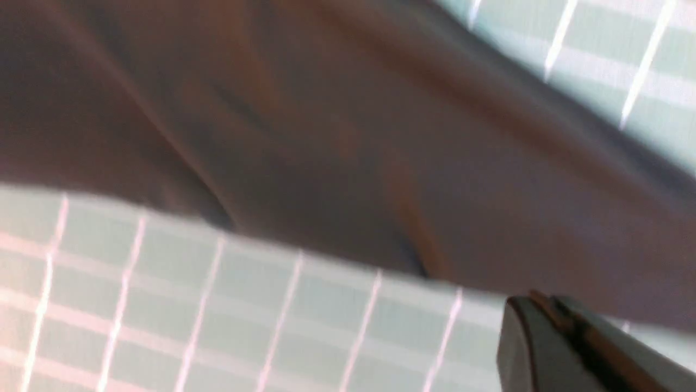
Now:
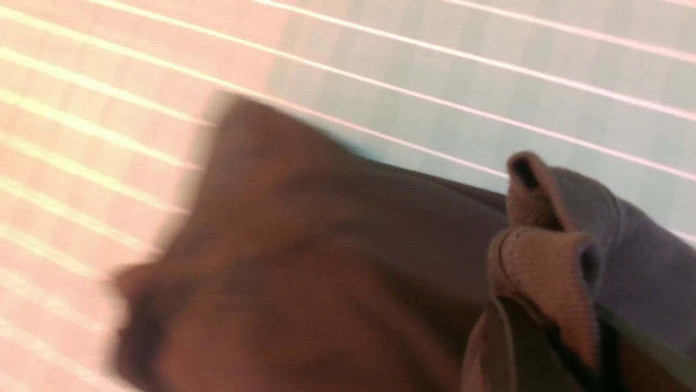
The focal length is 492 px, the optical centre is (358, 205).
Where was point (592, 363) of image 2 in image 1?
on the gripper
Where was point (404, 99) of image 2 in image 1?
out of view
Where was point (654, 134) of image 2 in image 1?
out of view
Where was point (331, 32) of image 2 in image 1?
out of view
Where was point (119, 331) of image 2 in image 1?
out of view
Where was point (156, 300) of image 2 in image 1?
out of view
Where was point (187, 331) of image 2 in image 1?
out of view
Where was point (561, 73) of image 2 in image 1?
out of view
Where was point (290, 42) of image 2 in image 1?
out of view
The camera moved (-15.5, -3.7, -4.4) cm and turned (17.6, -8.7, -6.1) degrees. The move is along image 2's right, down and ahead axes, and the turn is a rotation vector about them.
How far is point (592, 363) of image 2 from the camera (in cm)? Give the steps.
In image 1: it moves with the camera, so can't triangulate
Depth ≈ 8.8 cm
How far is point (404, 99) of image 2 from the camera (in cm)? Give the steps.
In image 1: out of view, so can't triangulate
Depth ≈ 36.7 cm
